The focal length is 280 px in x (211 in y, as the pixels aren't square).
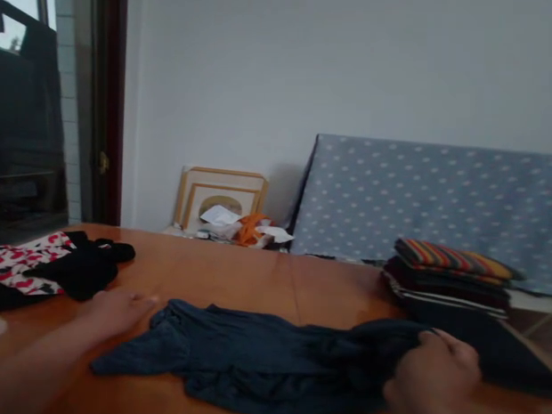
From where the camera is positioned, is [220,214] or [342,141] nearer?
[342,141]

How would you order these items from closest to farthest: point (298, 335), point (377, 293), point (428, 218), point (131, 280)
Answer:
point (298, 335) < point (131, 280) < point (377, 293) < point (428, 218)

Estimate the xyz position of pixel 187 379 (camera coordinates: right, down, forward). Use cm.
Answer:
(-11.2, 29.8, 32.7)

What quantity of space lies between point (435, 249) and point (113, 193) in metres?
1.35

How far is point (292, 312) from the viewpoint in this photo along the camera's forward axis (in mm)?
563

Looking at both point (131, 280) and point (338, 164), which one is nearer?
point (131, 280)

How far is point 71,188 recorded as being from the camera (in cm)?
134.4

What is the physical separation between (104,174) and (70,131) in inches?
12.95

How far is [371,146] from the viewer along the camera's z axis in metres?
1.36

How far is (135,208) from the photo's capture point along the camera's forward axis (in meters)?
1.64

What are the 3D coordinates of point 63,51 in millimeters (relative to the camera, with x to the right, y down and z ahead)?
(-915, -902, 1135)

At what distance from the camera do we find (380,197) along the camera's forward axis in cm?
145.4

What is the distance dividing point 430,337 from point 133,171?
1.68 m

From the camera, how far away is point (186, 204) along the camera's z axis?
1609 mm

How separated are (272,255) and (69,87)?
134.7 centimetres

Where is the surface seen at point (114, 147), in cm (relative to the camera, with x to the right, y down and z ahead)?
(-76.9, -38.8, 125.7)

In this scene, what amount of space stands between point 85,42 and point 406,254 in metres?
1.52

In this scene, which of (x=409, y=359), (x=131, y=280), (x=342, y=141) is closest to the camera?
(x=409, y=359)

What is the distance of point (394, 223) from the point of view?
1.50 m

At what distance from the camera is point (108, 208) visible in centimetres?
134.6

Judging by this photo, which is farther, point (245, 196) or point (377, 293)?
point (245, 196)

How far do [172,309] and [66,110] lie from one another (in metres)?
1.41

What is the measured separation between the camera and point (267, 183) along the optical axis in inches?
62.72
